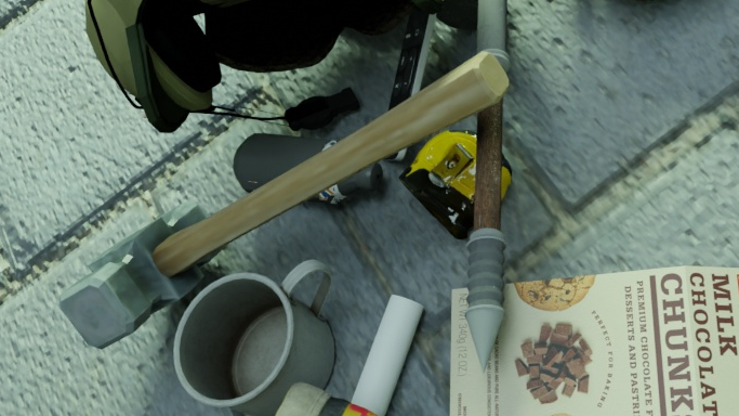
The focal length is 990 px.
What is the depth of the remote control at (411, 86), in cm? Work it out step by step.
Edge pixels: (424, 12), (390, 162)
Physical size parallel to the image plane ≈ 11.0 cm
Apparent size = √((424 - 390)² + (162 - 12)²) = 154 px
Distance from the camera = focal length × physical size / apparent size = 990 × 11.0 / 154 = 70.7 cm
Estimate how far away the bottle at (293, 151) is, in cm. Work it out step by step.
Edge pixels: (233, 158), (381, 181)
Physical size parallel to the image plane ≈ 10.7 cm
Apparent size = √((381 - 233)² + (181 - 158)²) = 150 px
Distance from the camera = focal length × physical size / apparent size = 990 × 10.7 / 150 = 70.6 cm
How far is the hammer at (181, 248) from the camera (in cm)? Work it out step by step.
Edge pixels: (70, 322), (493, 56)
Physical size parallel to the image plane ≈ 31.2 cm
Apparent size = √((493 - 70)² + (322 - 56)²) = 500 px
Distance from the camera = focal length × physical size / apparent size = 990 × 31.2 / 500 = 61.8 cm
